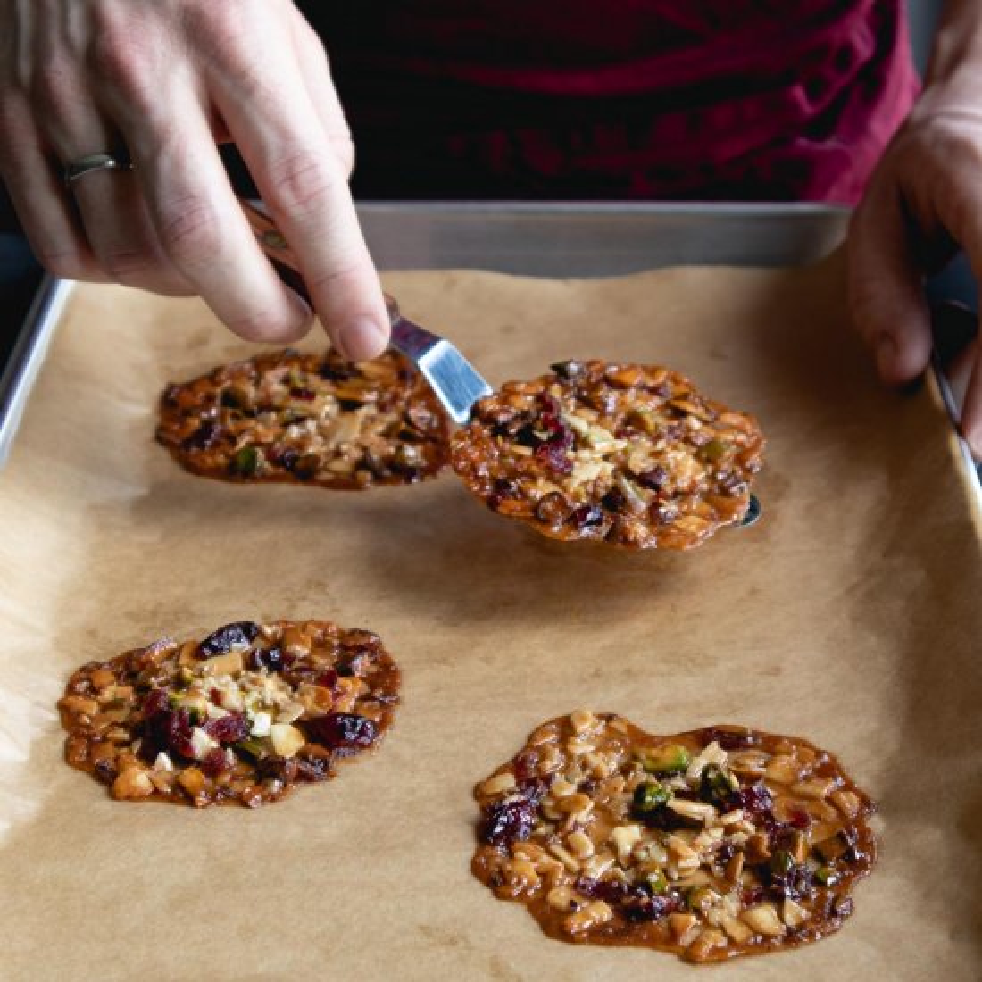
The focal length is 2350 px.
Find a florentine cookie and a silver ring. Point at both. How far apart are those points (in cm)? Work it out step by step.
Florentine cookie: pixel (674, 836), depth ≈ 58.7 cm
Silver ring: pixel (91, 166), depth ≈ 62.6 cm
Gap in the image plane ≈ 23.0 cm
Depth gap = 62.6 − 58.7 = 3.9 cm
Total distance = √(gap in the image plane² + depth gap²) = √(23.0² + 3.9²) = 23.3 cm
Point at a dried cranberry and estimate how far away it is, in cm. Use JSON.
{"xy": [343, 731], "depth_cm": 61.7}
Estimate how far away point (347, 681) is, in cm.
63.3
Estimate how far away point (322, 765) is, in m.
0.612
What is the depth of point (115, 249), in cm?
64.1
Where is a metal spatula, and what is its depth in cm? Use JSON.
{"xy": [409, 340], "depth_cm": 70.9}
